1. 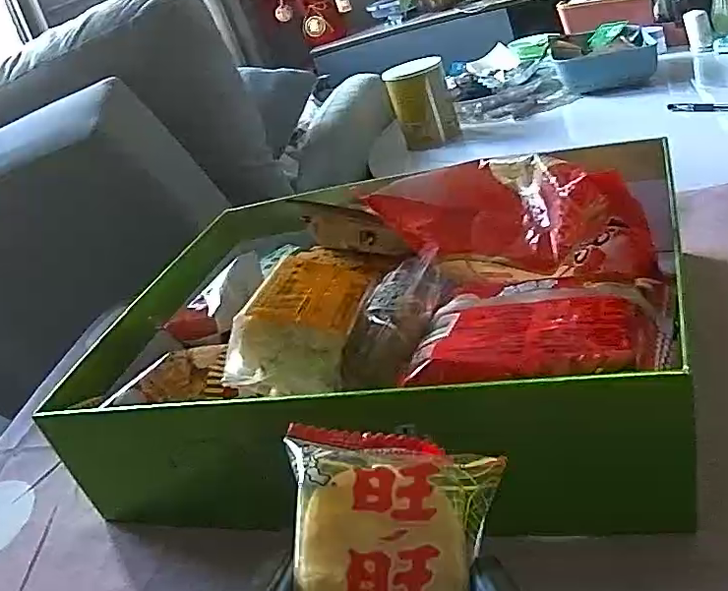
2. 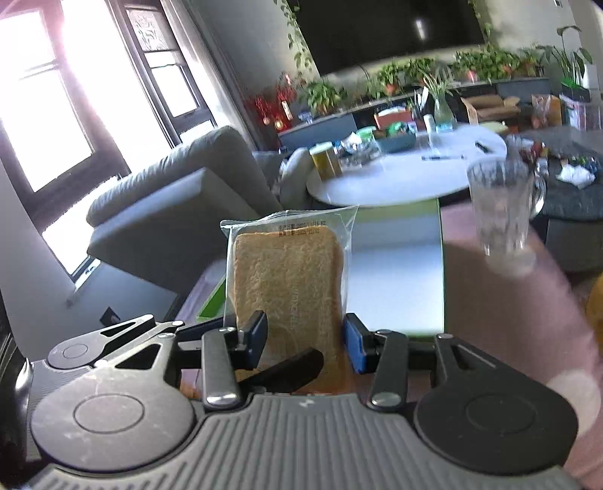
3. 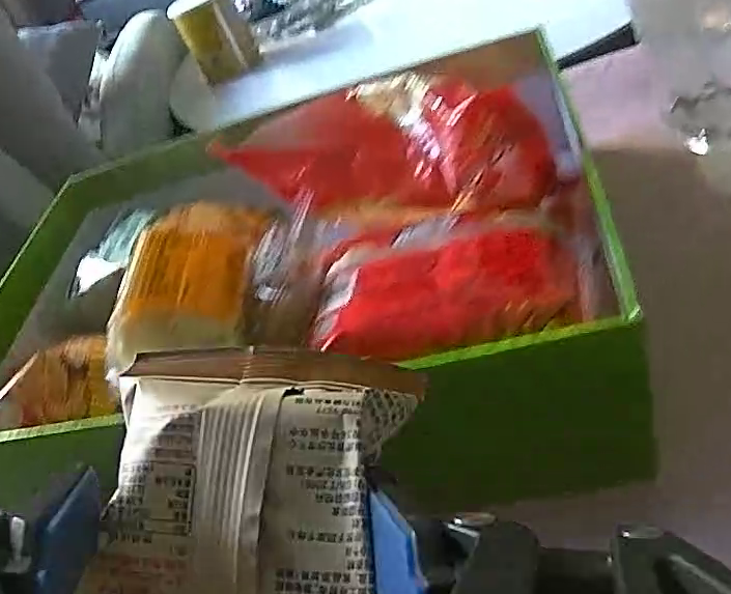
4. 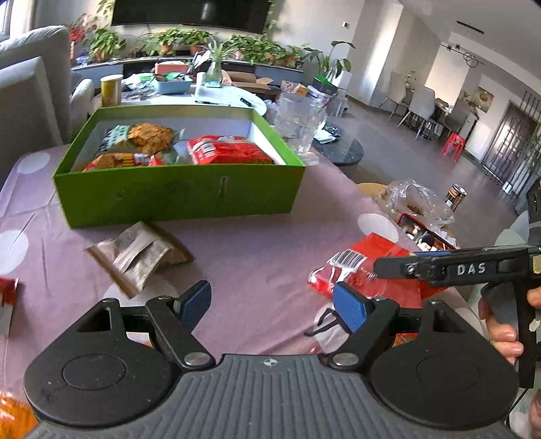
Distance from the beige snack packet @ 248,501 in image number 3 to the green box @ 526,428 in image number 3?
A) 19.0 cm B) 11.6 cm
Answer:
B) 11.6 cm
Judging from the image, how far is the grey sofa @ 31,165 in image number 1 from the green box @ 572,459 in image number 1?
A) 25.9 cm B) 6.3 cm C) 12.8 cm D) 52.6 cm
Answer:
D) 52.6 cm
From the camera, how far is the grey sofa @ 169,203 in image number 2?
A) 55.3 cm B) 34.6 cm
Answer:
A) 55.3 cm
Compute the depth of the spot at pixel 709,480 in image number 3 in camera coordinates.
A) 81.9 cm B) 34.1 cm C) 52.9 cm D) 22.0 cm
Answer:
D) 22.0 cm
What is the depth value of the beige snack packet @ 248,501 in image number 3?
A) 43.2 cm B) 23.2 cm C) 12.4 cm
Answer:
C) 12.4 cm
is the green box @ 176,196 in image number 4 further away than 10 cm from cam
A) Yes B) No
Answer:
A) Yes
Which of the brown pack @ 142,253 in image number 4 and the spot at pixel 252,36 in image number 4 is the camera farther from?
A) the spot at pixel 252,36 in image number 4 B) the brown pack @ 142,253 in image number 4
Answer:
A) the spot at pixel 252,36 in image number 4
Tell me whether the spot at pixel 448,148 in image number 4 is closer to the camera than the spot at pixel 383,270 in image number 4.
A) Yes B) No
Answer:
B) No
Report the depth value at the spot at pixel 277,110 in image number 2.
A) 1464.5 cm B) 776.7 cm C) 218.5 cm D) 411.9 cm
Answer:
C) 218.5 cm
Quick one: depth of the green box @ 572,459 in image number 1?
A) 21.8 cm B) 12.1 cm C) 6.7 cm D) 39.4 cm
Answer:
A) 21.8 cm
